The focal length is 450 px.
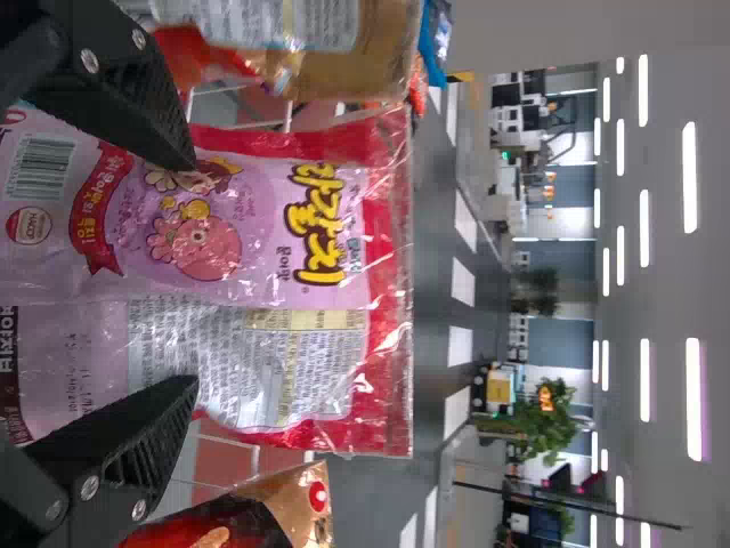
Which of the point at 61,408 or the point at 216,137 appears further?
the point at 216,137

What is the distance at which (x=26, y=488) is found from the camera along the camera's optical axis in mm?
85

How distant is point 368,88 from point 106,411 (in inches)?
6.19

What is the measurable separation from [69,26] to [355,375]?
0.522 ft

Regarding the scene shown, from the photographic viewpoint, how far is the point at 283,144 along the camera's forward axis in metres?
0.234

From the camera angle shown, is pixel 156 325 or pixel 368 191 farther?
pixel 368 191

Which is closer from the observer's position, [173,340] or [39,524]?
[39,524]

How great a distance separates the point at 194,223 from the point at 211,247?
1.2 cm

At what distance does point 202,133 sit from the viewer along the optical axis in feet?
0.718

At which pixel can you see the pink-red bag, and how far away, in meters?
(269,246), 0.190 meters

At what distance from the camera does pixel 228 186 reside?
0.189m

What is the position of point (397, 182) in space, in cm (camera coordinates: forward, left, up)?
(23.3, -1.4, 4.6)

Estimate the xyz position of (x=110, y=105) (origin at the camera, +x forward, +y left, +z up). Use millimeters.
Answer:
(116, 68, 43)

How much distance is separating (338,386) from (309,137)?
5.12 inches

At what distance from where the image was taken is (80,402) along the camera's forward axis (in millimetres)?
162

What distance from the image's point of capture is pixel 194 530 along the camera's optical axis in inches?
7.78

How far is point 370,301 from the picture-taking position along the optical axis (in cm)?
21.2

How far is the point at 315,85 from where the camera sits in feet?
0.669
